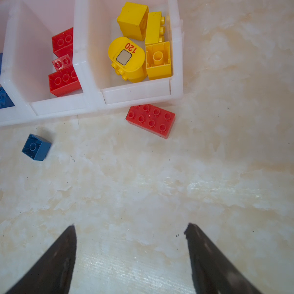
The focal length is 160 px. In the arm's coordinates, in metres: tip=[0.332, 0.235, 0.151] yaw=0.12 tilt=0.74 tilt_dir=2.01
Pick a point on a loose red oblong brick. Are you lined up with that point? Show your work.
Loose red oblong brick: pixel (151, 121)
Going straight down, the gripper lands at: (158, 207)
Gap right in the image ≈ -0.004 m
Gap up in the image ≈ 0.107 m
Image right, in the arm's axes = (cos(yaw), sin(yaw)) = (cos(0.12), sin(0.12)) = (0.993, 0.120)
Image up, in the arm's axes = (-sin(yaw), cos(yaw)) = (-0.120, 0.993)
Move = gap right × image right + gap up × image up = -0.004 × (0.993, 0.120) + 0.107 × (-0.120, 0.993) = (-0.017, 0.106) m
New position = tip + move = (0.332, 0.235) + (-0.017, 0.106) = (0.315, 0.341) m
Length of the move = √((-0.017)² + 0.106²) = 0.107 m
Lined up (within 0.02 m)? 0.107 ≥ 0.02, so no
